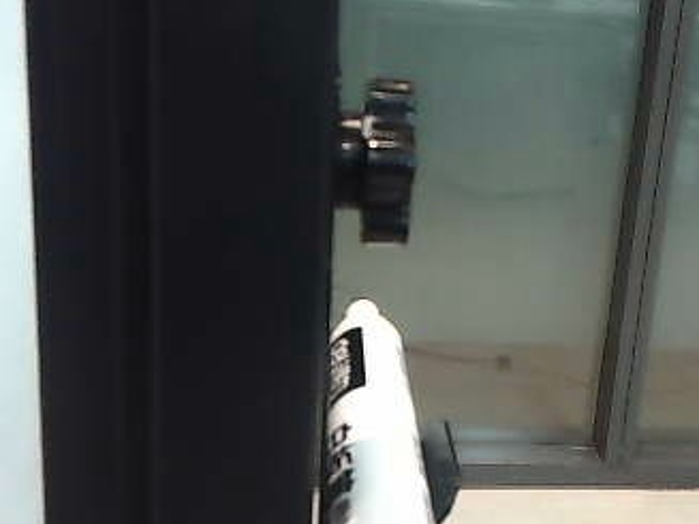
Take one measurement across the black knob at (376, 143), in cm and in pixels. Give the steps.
Physical size ≈ 2.1 cm
Opposite edges: (376, 80), (376, 242)
Size in the image = 242 - 80 = 162 px
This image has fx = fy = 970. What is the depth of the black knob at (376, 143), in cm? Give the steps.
Distance = focal length × physical size / size in the image = 970 × 2.1 / 162 = 12.6 cm
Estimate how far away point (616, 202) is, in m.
1.637
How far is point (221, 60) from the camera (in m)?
0.108
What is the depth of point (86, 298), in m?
0.121
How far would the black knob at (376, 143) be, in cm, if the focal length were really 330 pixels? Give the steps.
Distance = focal length × physical size / size in the image = 330 × 2.1 / 162 = 4.3 cm
